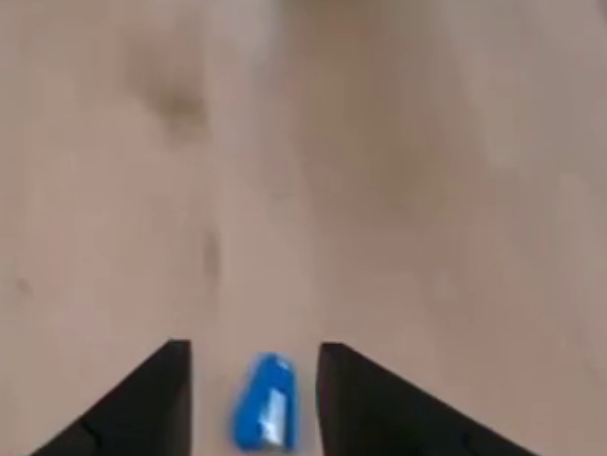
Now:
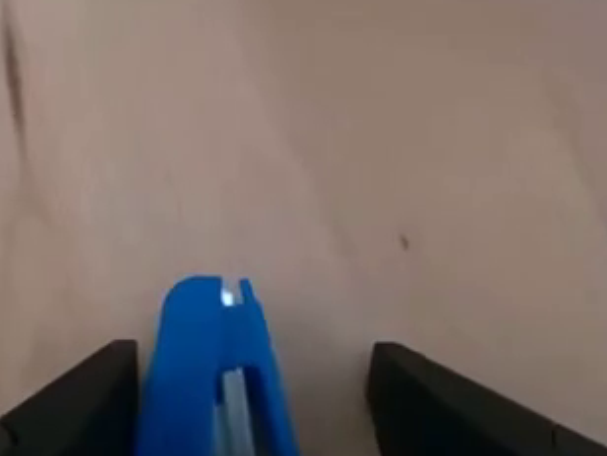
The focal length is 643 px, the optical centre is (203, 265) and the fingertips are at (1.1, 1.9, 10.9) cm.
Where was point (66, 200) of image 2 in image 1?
[228, 311]
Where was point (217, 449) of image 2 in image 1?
[262, 413]
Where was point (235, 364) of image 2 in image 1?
[278, 387]
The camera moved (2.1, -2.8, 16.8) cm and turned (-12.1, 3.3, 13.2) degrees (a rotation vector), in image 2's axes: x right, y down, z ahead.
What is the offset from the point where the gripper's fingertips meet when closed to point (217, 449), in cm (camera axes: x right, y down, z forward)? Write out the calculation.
Match in image 1: (262, 413)
Lens distortion: small
Without the rotation = (262, 413) rotated by (12.1, -3.3, -13.2) degrees = (240, 263)
Shift in y = 263 - 449 = -186 px
Pixels from centre = 263 - 265 = -2 px
Depth = (focal length * move down - pixels from centre * move ahead) / shift = (643 * (-2.8) - (-2) * 16.8) / (-186) = (-1800.4 - (-33.6)) / (-186) = -1766.8 / (-186) = 9.5 cm
Right of the camera = (x - centre x) * depth / focal length = (217 - 203) * 9.5 / 643 = 0.2 cm
Down from the camera = (y - centre y) * depth / focal length = (449 - 265) * 9.5 / 643 = 2.7 cm
Offset = (right, down, depth) - fingertips = (0.2, 2.7, 9.5) - (1.1, 1.9, 10.9) = (-0.9, 0.8, -1.4) cm
Between the fingers? yes
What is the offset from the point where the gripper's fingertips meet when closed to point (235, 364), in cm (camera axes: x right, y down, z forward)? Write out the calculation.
Match in image 1: (278, 387)
Lens distortion: small
Without the rotation = (278, 387) rotated by (12.1, -3.3, -13.2) degrees = (250, 235)
Shift in y = 235 - 364 = -129 px
Pixels from centre = 235 - 265 = -30 px
Depth = (focal length * move down - pixels from centre * move ahead) / shift = (643 * (-2.8) - (-30) * 16.8) / (-129) = (-1800.4 - (-504)) / (-129) = -1296.4 / (-129) = 10.0 cm
Right of the camera = (x - centre x) * depth / focal length = (235 - 203) * 10.0 / 643 = 0.5 cm
Down from the camera = (y - centre y) * depth / focal length = (364 - 265) * 10.0 / 643 = 1.5 cm
Offset = (right, down, depth) - fingertips = (0.5, 1.5, 10.0) - (1.1, 1.9, 10.9) = (-0.6, -0.4, -0.9) cm
Between the fingers? yes
